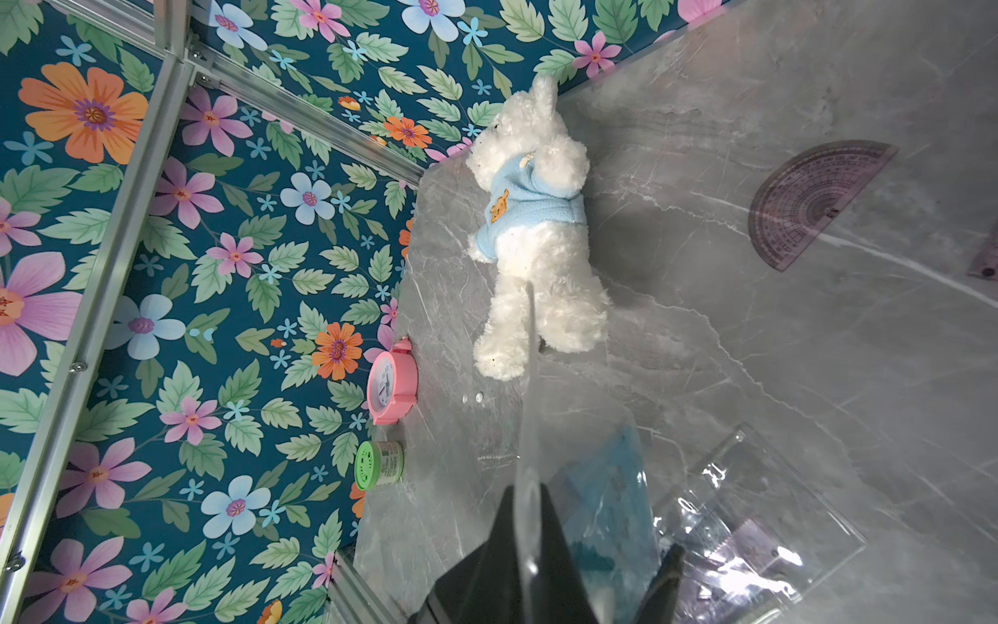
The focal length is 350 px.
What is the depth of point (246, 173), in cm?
59.3
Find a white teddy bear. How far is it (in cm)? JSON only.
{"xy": [538, 228], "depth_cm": 34.1}
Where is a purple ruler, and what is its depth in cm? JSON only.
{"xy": [812, 187], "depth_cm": 26.6}
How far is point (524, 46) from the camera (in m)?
0.451
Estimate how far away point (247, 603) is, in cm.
59.1
